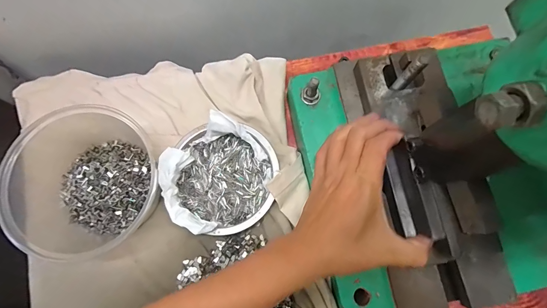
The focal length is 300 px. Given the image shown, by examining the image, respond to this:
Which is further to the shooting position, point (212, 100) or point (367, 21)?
point (367, 21)

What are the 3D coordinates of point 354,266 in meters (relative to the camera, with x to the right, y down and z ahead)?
(0.063, 0.087, 0.231)

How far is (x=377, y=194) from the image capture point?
0.749 feet

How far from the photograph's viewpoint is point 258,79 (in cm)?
36.9

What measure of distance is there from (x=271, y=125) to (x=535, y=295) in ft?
1.155

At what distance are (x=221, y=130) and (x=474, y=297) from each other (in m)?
0.290

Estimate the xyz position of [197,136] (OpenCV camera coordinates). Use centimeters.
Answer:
(-8.7, -2.0, 34.4)

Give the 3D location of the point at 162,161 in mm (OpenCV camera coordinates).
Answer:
(-119, 8, 319)

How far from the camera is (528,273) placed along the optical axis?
0.285 m

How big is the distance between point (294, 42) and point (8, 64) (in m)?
0.405

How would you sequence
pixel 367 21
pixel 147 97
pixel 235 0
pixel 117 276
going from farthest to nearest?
pixel 367 21, pixel 235 0, pixel 147 97, pixel 117 276

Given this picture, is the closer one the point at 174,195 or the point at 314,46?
the point at 174,195

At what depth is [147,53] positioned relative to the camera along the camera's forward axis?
0.393 m

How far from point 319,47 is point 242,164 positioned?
0.280 meters

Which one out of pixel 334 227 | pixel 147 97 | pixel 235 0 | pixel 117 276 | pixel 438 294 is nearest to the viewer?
pixel 334 227

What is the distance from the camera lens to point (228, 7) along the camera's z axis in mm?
412

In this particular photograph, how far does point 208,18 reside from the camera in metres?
0.407

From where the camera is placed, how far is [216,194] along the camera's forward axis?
0.333 m

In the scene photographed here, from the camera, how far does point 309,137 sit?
0.311 meters

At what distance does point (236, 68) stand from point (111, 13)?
6.18 inches

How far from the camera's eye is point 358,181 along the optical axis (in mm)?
232

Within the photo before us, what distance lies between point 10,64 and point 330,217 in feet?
1.516

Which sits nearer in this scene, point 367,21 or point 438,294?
point 438,294
